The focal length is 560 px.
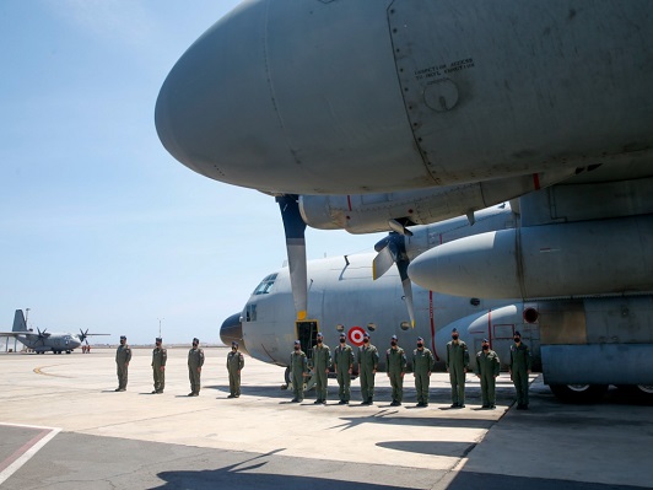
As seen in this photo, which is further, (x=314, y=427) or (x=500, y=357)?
(x=500, y=357)

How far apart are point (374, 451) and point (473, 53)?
5.40 m

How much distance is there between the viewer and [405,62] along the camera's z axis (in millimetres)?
3896

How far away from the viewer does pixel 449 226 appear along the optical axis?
1330cm

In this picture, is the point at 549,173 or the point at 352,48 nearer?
the point at 352,48

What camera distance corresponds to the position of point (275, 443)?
26.1 ft

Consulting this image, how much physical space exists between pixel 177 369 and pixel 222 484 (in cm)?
2721

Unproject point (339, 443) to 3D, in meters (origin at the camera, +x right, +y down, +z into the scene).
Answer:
(0.18, 2.80, 7.90)

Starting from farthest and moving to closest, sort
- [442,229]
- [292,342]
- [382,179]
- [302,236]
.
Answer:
[292,342] → [442,229] → [302,236] → [382,179]

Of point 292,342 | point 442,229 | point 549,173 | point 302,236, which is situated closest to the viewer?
point 549,173

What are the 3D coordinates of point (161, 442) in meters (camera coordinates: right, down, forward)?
(-2.44, 2.92, 8.29)

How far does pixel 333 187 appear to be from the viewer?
476 cm

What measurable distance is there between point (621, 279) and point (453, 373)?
432 centimetres

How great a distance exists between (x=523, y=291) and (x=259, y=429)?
5.12 m

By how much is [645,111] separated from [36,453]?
8.05 metres

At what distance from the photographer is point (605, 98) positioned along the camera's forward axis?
3523 mm

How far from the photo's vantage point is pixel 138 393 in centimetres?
1645

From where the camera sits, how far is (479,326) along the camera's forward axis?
1314cm

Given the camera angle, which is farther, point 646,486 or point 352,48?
point 646,486

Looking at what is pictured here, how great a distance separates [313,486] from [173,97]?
3.91 meters

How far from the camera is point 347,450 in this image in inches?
293

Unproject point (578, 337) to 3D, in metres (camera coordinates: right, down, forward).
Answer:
(4.94, 1.80, 10.95)

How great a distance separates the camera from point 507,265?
981 cm
